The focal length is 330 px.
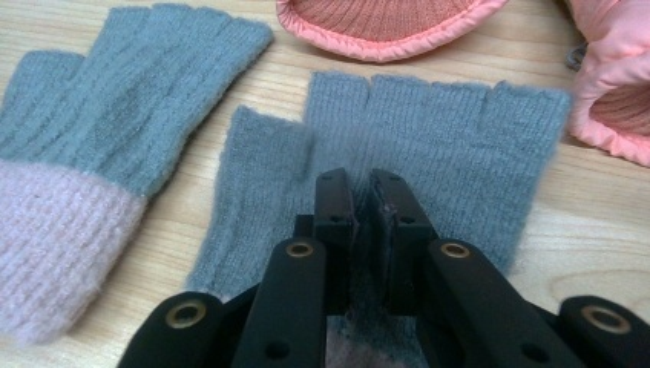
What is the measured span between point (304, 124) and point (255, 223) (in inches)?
1.36

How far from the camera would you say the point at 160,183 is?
0.410 feet

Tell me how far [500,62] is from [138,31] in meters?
0.173

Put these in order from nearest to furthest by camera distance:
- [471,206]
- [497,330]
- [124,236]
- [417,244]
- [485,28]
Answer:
[497,330] → [417,244] → [471,206] → [124,236] → [485,28]

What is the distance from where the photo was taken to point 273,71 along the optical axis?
157 millimetres

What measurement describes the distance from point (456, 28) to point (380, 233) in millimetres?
100

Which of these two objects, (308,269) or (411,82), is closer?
(308,269)

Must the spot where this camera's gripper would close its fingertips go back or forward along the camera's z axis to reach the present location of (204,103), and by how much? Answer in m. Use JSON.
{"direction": "forward", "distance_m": 0.024}

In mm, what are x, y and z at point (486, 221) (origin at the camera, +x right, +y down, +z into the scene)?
(45, 11, 93)

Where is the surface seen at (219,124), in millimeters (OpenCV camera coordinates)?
(-45, -25, 144)

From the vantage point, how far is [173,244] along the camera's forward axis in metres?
0.121

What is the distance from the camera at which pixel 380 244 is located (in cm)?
7.8

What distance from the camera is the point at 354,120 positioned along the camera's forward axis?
0.106 metres

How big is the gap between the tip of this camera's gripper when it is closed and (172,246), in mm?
66

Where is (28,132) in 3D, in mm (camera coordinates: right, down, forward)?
(-122, -21, 136)

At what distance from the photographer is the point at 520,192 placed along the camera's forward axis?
92 mm

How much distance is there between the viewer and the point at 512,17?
0.523ft

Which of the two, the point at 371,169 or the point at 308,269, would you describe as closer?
the point at 308,269

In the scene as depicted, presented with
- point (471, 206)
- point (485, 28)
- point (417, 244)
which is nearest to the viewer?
point (417, 244)

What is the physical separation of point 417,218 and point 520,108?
0.173 ft

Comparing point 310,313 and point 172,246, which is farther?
point 172,246

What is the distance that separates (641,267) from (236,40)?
17.5cm

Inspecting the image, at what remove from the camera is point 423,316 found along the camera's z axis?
0.069m

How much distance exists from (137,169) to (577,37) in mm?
194

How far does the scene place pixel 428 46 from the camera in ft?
0.454

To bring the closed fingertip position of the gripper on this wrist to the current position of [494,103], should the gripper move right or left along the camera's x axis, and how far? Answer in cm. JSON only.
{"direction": "right", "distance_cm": 4.3}

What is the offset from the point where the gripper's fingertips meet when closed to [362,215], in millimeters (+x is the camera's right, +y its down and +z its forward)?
(2, 2, -20)
